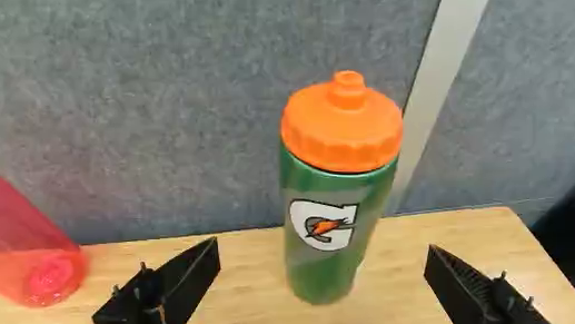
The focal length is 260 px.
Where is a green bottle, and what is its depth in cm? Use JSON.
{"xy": [341, 128], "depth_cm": 13.2}
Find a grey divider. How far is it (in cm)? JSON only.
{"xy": [135, 47], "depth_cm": 19.2}
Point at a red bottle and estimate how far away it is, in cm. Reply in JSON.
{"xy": [26, 247], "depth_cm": 20.7}
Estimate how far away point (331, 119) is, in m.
0.133
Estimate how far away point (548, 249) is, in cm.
50.5
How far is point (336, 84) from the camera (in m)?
0.136
